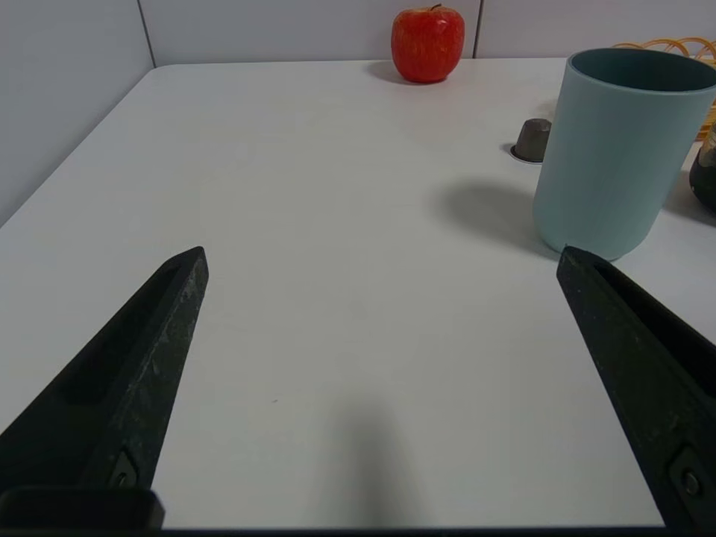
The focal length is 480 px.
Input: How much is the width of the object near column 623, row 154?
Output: 6.9 cm.
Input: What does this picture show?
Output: A robot gripper's two dark fingers are open over a white tabletop with a red apple, a light blue-green cup and a few other items near the back and right.
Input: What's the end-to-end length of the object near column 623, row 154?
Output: 11.9 cm.
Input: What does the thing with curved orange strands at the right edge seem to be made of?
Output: Thin wire
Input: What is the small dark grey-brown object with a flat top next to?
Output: It is next to the blue-green cup, just to its left.
